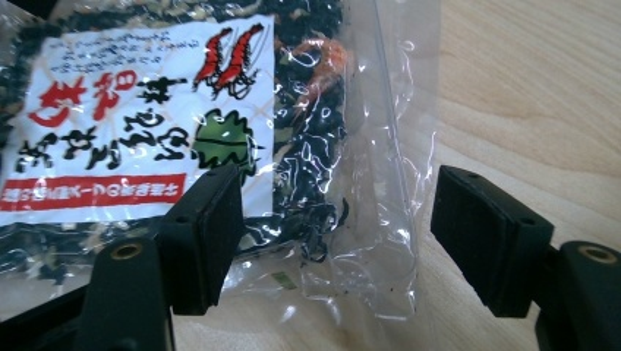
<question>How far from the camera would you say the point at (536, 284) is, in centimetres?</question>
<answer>6.8 centimetres</answer>
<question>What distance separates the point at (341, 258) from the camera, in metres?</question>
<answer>0.127 metres</answer>
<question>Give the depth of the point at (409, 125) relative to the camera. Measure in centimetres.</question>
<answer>14.4 centimetres</answer>
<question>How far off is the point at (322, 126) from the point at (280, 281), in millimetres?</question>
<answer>64 millimetres</answer>
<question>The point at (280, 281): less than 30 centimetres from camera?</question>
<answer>yep</answer>
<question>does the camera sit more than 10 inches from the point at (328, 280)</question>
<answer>nope</answer>
